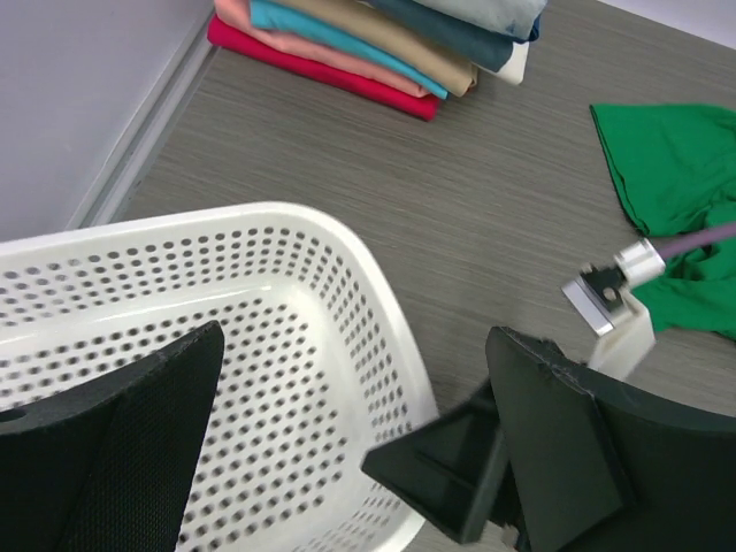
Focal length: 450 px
> How far off is pixel <314, 458> from whoever took this picture? I need it in centimeters. Just the number.
30.8
> How far off is pixel <165, 344> from whoever took this picture? I need it in centimeters. Just the number.
32.1
> How far off is pixel <27, 75> from whoever took this picture? I need it in centimeters. Just the number.
32.7
> How far off is pixel <339, 337> from whoever took this picture? I need it in centimeters. Just the number.
33.7
> How far off is pixel <212, 154> from whoever took this picture? I need it in centimeters. Just the number.
42.0
> How far off is pixel <491, 22> from whoever took this picture? I need it in centimeters. Just the number.
33.6
